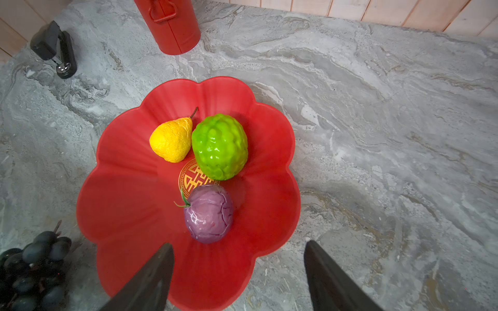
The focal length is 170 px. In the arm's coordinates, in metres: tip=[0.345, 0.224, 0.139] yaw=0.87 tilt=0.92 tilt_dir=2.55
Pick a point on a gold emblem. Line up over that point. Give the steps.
Gold emblem: at (191, 177)
Where the gripper would land: (247, 246)
Offset right in the picture ≈ -0.079 m
Offset up in the picture ≈ 0.080 m
Picture right, in the arm's axes = (cos(yaw), sin(yaw)) = (cos(0.87), sin(0.87)) = (0.645, 0.764)
Picture up, in the arm's axes = (-sin(yaw), cos(yaw)) = (-0.764, 0.645)
Move = offset right · picture right + offset up · picture up = -0.079 · (0.645, 0.764) + 0.080 · (-0.764, 0.645) = (-0.112, -0.009) m
New position = tip + move = (0.345, 0.224) + (-0.112, -0.009) = (0.233, 0.215) m
Length of the move = √((-0.112)² + (-0.009)²) = 0.112 m
Lined up before moving (within 0.02 m)? 0.112 ≥ 0.02, so no
